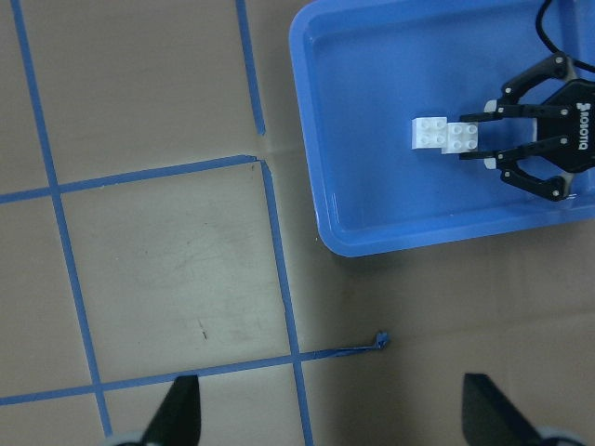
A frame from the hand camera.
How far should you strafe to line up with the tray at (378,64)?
My estimate is 2.9 in right.
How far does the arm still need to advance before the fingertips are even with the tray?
13.2 in forward.
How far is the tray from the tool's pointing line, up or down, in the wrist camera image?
Nudge it 7.9 in up.
